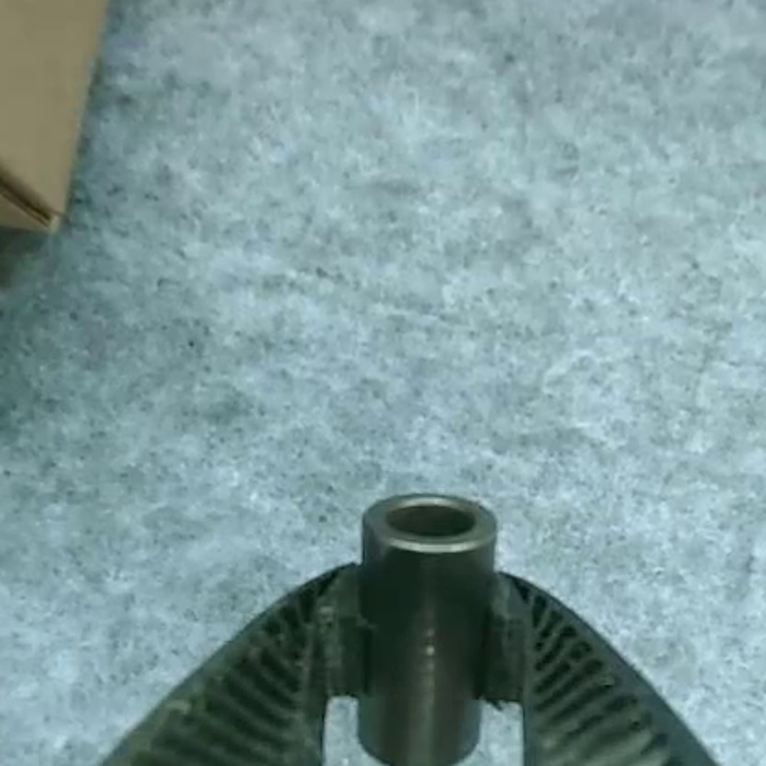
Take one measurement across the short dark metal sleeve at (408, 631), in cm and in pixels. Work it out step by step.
True size ≈ 1.6 cm
Endpoints: (364, 630), (484, 634)
Apparent size = √((484 - 364)² + (634 - 630)²) = 120 px
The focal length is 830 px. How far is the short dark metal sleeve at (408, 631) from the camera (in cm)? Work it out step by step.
Distance from the camera = focal length · true size / apparent size = 830 · 1.6 / 120 = 11.1 cm
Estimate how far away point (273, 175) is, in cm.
16.0
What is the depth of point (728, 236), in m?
0.161
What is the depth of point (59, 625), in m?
0.151
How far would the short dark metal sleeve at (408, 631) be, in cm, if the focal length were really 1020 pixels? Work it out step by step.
Distance from the camera = focal length · true size / apparent size = 1020 · 1.6 / 120 = 13.6 cm
